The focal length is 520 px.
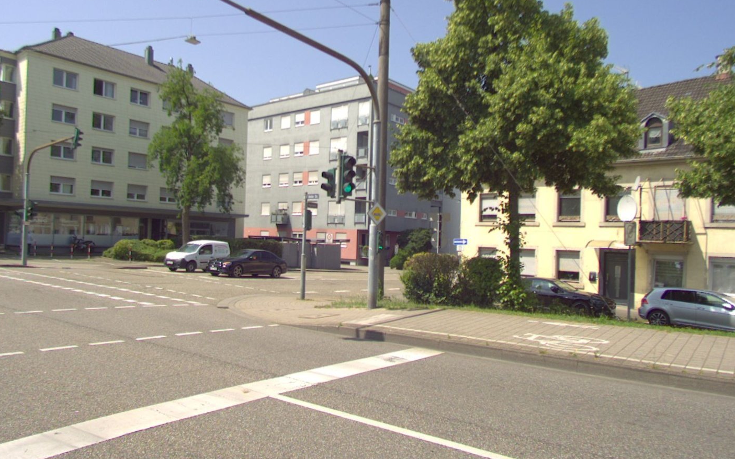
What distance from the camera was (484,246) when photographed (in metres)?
28.8

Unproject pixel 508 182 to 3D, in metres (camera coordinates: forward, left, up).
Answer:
(20.07, -5.18, 1.70)

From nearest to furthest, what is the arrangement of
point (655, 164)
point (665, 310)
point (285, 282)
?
point (665, 310) < point (655, 164) < point (285, 282)

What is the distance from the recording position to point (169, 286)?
18.8 meters

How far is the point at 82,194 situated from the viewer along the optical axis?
136 feet

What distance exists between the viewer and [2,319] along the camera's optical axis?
9079 mm

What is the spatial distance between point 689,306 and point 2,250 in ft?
148

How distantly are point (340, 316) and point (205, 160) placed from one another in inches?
1157

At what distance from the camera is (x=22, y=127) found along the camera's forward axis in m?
38.1

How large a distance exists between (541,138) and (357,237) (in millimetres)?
45570

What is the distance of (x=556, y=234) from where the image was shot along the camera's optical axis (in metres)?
26.3

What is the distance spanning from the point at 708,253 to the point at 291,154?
50.3 metres

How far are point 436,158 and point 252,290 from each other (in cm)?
893

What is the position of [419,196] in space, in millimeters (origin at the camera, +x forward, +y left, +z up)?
(17457, -1672, 1044)

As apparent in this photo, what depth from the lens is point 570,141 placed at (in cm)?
1457

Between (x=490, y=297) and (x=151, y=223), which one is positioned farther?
(x=151, y=223)

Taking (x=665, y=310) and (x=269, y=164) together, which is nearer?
(x=665, y=310)

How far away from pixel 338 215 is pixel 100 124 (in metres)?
27.4

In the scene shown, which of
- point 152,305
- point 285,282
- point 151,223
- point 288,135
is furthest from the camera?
point 288,135

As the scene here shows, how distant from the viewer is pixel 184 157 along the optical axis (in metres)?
44.5

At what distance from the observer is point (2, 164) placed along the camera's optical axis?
38.5m

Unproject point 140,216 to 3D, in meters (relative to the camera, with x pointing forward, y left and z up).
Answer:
(45.89, 20.72, 1.16)

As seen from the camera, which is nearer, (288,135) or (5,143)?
(5,143)
